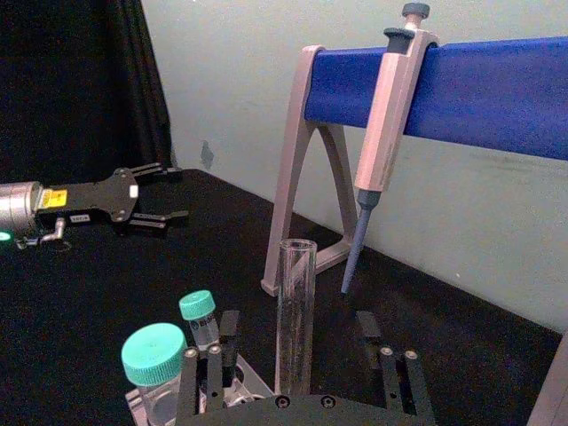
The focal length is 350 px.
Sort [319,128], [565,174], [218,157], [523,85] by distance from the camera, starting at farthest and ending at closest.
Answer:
[218,157]
[319,128]
[565,174]
[523,85]

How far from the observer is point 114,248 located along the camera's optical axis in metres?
0.562

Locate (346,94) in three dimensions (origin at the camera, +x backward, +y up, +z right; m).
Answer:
(-0.322, 0.110, 0.060)

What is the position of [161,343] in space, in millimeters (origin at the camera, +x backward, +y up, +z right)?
(-194, -73, -67)

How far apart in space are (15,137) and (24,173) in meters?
0.087

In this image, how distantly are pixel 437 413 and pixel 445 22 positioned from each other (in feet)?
1.182

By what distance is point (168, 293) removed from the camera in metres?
0.445

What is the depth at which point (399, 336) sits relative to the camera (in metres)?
0.354

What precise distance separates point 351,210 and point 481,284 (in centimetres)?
17.7

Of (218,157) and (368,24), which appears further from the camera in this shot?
(218,157)

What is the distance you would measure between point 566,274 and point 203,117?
72.4 centimetres

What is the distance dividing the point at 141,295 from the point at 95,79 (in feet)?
2.268

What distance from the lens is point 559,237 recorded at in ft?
1.076

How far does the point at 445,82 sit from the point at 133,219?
31.7cm

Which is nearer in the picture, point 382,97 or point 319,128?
point 382,97

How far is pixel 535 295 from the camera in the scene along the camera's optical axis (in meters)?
0.360

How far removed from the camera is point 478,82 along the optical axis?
9.20 inches

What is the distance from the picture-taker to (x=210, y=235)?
1.917 feet

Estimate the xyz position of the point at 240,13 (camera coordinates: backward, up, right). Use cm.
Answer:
(-59.5, 34.2, -7.1)

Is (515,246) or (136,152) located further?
(136,152)

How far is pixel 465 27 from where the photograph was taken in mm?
334

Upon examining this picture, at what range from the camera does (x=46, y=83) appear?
0.819 metres

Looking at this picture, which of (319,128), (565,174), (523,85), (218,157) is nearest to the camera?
(523,85)
